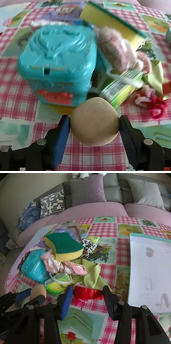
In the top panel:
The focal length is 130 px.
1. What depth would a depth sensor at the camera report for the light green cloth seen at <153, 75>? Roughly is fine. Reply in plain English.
The camera is separated from the light green cloth seen at <153, 75> by 0.19 m.
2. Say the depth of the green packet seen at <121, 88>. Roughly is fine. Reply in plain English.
The green packet seen at <121, 88> is at a depth of 0.14 m.
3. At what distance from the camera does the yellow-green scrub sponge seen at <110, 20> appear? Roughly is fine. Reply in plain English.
From the viewpoint of this photo, the yellow-green scrub sponge seen at <110, 20> is 0.15 m away.
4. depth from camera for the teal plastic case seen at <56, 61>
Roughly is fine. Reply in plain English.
Relative to the camera, the teal plastic case seen at <56, 61> sits at a depth of 0.11 m.
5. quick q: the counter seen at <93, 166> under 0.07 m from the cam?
no
